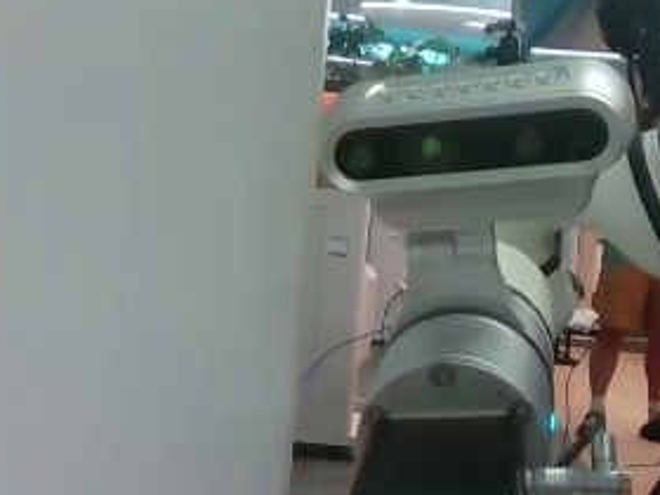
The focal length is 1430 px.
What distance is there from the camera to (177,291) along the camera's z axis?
2.514 ft

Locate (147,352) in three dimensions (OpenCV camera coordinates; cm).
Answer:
(-9.9, 5.7, 77.3)

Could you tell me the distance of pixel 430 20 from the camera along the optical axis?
625.0 cm

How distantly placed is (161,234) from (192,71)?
8.9 cm

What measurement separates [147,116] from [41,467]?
0.204 m

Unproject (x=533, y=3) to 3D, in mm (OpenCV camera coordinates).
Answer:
(872, -1049, 6177)

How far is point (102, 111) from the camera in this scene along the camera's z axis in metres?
0.763

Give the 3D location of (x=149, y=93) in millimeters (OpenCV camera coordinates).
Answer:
(-96, -82, 757)

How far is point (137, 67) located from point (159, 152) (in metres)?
0.047

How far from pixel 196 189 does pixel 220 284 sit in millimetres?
52

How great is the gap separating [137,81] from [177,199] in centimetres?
6.7

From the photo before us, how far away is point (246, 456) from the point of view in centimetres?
76.9

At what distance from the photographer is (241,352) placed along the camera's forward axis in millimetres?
763

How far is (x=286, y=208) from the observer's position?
75.1cm

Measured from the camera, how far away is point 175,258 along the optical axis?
0.765 metres

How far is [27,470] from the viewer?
79.5 centimetres

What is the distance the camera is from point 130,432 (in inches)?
30.72
